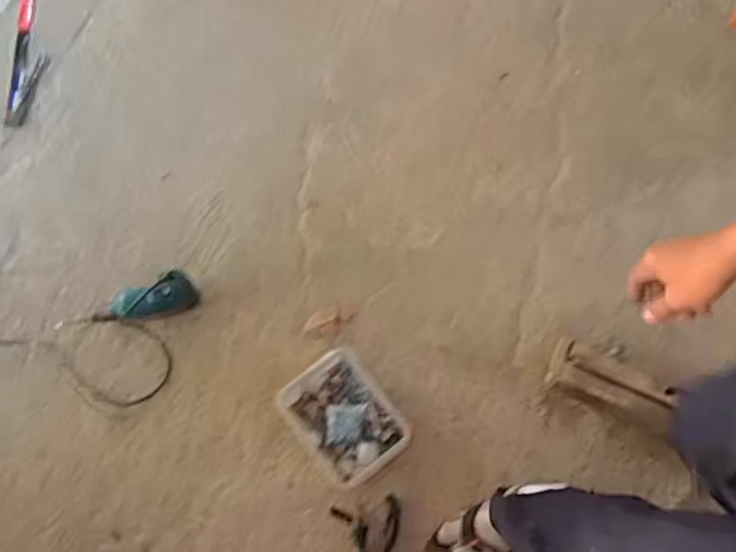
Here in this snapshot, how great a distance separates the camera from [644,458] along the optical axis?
3.730 ft

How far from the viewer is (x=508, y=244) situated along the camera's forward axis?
1.345 metres

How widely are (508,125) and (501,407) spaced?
2.112 feet

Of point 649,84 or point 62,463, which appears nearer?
point 62,463

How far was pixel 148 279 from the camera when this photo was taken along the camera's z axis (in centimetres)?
132.8

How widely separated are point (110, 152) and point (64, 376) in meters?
0.509

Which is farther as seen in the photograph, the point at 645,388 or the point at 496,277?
the point at 496,277

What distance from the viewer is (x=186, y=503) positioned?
117.7 centimetres

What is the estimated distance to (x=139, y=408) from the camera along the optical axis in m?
1.238

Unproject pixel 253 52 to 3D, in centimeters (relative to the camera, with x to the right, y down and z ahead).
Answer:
(-27.8, -54.6, 157.5)

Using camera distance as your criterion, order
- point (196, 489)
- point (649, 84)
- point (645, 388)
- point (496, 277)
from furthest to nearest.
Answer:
point (649, 84)
point (496, 277)
point (196, 489)
point (645, 388)

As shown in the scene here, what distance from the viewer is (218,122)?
1.537 m

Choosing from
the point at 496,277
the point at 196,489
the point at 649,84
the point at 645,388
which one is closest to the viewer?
the point at 645,388

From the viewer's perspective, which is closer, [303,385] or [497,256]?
[303,385]

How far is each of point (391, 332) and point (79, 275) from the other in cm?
64.4

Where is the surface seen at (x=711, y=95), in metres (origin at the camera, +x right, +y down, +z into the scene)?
(0.797, -0.419, 1.448)

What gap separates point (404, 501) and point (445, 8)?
3.932 feet

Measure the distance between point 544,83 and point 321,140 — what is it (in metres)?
0.540

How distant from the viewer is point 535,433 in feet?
3.884

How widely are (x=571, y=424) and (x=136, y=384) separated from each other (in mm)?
831

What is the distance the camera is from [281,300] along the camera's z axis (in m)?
1.301

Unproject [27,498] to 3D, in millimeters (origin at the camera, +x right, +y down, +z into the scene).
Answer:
(-609, 397, 1174)

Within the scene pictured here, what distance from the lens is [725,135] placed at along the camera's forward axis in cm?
139.9
